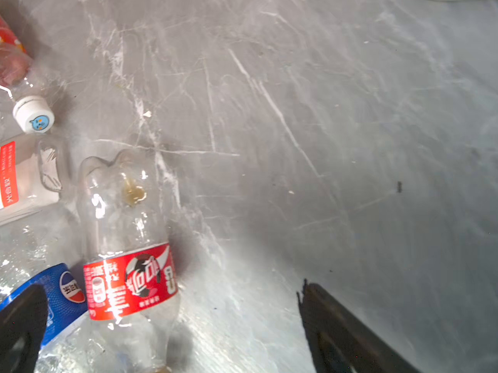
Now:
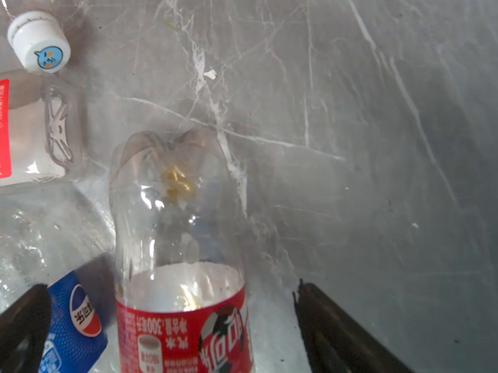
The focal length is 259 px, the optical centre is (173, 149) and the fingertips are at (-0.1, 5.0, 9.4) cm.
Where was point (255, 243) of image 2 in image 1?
[188, 225]
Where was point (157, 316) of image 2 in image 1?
[100, 264]
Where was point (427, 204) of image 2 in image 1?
[297, 176]
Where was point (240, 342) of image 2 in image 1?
[157, 278]
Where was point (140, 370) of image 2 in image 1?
[94, 301]
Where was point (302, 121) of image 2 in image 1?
[209, 134]
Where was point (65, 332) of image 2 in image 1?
[56, 297]
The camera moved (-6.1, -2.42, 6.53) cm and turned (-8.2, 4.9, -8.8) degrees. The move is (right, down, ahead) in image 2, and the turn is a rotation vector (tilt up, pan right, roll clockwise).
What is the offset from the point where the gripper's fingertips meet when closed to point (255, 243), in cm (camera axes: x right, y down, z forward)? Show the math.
Same point in image 1: (188, 225)
Lens distortion: small
With the camera's turn undone = (188, 225) rotated by (8.2, -4.9, 8.8) degrees = (157, 186)
Disparity in x = 157 - 255 = -98 px
Pixels from centre = 157 - 173 = -16 px
Depth = (focal length * move right - pixels from centre * move ahead) / disparity = (259 * (-6.1) - (-16) * 6.53) / (-98) = (-1579.9 - (-104.48)) / (-98) = -1475.42 / (-98) = 15.1 cm
Right of the camera ≈ 4.8 cm
Down from the camera ≈ 5.2 cm
Offset = (right, down, depth) - fingertips = (4.8, 5.2, 15.1) - (-0.1, 5.0, 9.4) = (4.9, 0.2, 5.7) cm
Between the fingers? no
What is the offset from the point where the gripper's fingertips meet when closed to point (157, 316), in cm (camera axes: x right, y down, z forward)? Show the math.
Same point in image 1: (100, 264)
Lens distortion: small
With the camera's turn undone = (100, 264) rotated by (8.2, -4.9, 8.8) degrees = (66, 211)
Disparity in y = 211 - 316 = -105 px
Pixels from centre = 211 - 149 = 62 px
Depth = (focal length * move down - pixels from centre * move ahead) / disparity = (259 * (-2.42) - 62 * 6.53) / (-105) = (-626.78 - 404.86) / (-105) = -1031.64 / (-105) = 9.8 cm
Right of the camera ≈ -0.6 cm
Down from the camera ≈ 5.9 cm
Offset = (right, down, depth) - fingertips = (-0.6, 5.9, 9.8) - (-0.1, 5.0, 9.4) = (-0.5, 0.9, 0.4) cm
Between the fingers? yes
